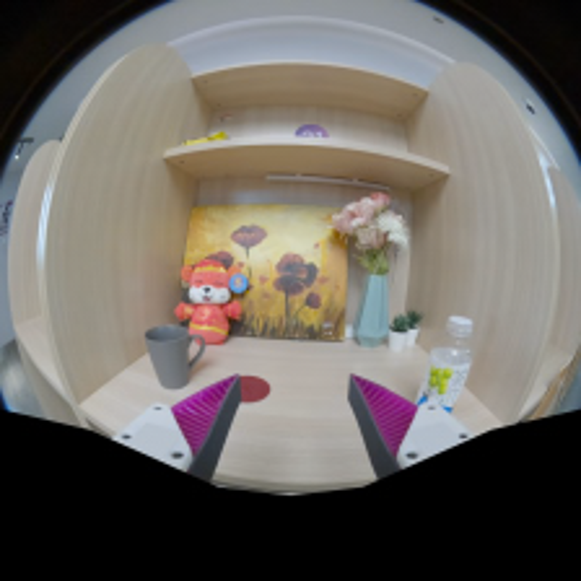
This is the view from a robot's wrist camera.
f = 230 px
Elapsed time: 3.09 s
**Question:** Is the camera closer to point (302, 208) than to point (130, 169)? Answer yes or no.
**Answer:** no

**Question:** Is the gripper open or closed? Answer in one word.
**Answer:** Open

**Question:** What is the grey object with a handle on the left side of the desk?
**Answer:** It is a mug.

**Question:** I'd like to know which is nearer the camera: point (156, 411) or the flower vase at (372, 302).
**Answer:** point (156, 411)

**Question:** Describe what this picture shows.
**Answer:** A gripper with purple ridged fingers reaches toward a light wooden desk with shelves, holding a mug, a plush toy, a painting of flowers, a vase of flowers, small potted plants and a plastic bottle.

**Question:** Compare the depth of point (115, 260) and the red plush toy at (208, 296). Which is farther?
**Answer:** the red plush toy at (208, 296)

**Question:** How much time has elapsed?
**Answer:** The elapsed time is 3.09 s.

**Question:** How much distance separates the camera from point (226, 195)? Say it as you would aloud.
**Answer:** sixty-nine centimetres

